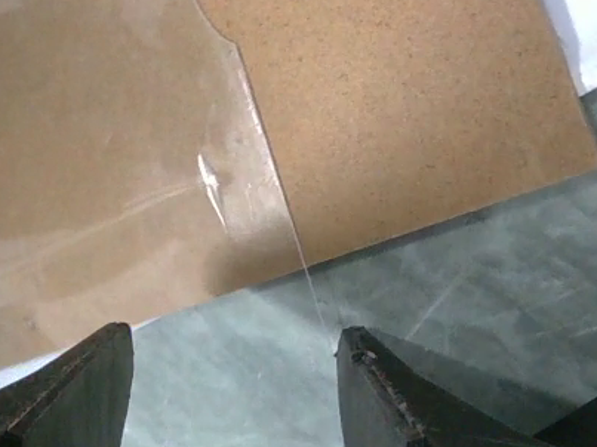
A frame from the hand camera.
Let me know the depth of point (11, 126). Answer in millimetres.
around 186 millimetres
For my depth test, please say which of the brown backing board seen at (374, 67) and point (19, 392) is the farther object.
the brown backing board seen at (374, 67)
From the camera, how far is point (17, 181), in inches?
around 7.6 inches
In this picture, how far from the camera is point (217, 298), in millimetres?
around 169 millimetres
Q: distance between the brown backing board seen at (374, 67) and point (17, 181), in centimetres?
around 12.4 centimetres
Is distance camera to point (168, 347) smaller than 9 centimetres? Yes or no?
no
